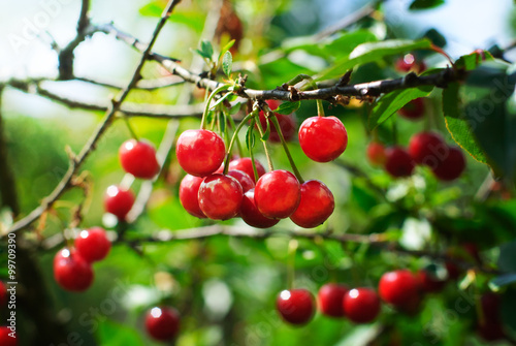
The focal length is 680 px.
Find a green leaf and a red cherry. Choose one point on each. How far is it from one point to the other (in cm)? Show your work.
Green leaf: at (373, 55), depth ~ 26.6 cm
Red cherry: at (278, 194), depth ~ 26.6 cm
Gap in the image plane ~ 6.6 cm
Depth gap = 26.6 - 26.6 = 0.0 cm
Total distance = sqrt(gap in the image plane**2 + depth gap**2) = sqrt(6.6**2 + 0.0**2) = 6.6 cm
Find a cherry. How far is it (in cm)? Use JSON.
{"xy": [200, 152], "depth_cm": 27.1}
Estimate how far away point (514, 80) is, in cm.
27.0
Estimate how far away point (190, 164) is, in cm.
27.2
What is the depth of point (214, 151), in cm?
27.2
